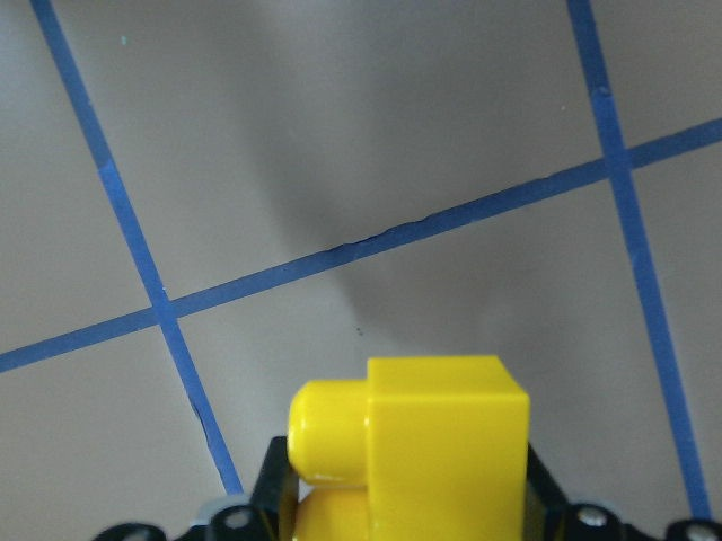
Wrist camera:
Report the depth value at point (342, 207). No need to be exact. about 0.26 m
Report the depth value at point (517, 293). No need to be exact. about 0.26 m
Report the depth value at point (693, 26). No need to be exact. about 0.23 m
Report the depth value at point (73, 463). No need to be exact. about 0.30 m
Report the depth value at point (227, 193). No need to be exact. about 0.26 m
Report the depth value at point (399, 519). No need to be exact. about 0.13 m
